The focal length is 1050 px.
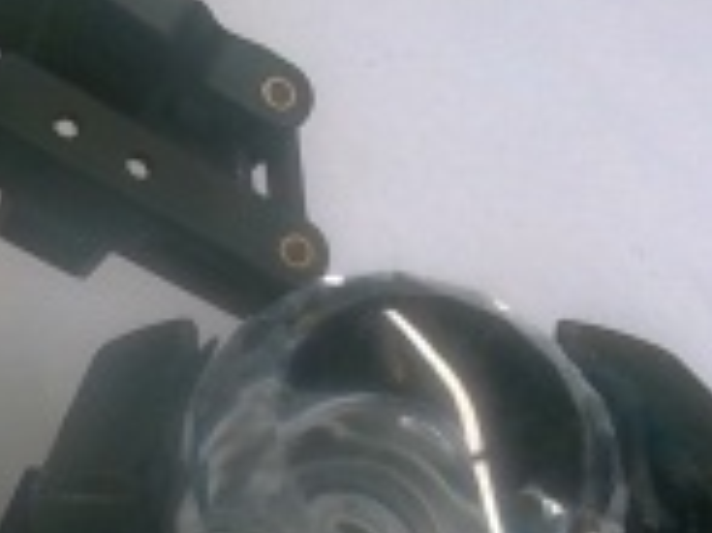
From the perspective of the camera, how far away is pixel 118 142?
0.130 metres

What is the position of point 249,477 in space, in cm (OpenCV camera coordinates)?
(-0.8, 1.6, 7.7)

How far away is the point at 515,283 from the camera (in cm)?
29.3

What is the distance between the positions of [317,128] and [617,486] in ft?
0.861

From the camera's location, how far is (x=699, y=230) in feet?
1.047

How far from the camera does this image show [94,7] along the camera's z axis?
5.14 inches

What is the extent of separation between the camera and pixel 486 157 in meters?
0.333

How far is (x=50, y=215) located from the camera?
0.143 meters

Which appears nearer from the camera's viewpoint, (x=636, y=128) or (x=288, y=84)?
(x=288, y=84)

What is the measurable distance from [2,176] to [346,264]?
0.160 m

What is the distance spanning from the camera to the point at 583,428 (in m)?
0.082

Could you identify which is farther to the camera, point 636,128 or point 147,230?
point 636,128

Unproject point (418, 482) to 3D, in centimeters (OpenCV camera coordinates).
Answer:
(0.5, 1.6, 7.7)

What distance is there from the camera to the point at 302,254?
140mm

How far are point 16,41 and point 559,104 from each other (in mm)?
250

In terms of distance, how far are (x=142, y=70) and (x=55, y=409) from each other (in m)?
0.128

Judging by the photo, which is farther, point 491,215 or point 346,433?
point 491,215
